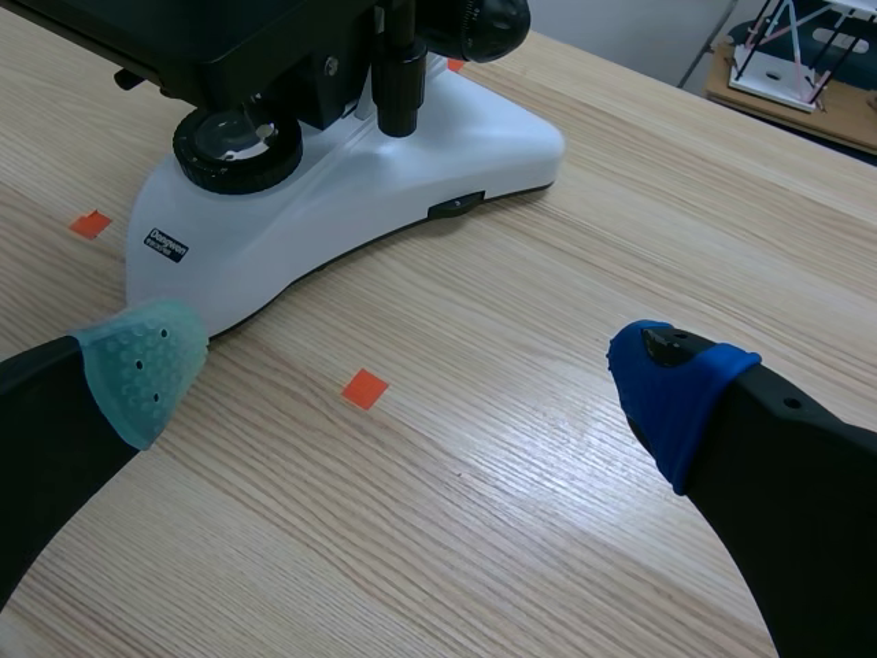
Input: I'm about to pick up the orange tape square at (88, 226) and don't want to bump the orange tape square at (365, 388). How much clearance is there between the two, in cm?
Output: 19.6 centimetres
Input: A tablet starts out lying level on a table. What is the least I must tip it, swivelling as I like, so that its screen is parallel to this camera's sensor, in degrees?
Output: 31 degrees
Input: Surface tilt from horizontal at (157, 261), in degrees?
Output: 25 degrees
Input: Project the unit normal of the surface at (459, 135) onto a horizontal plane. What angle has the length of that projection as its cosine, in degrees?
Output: 76 degrees
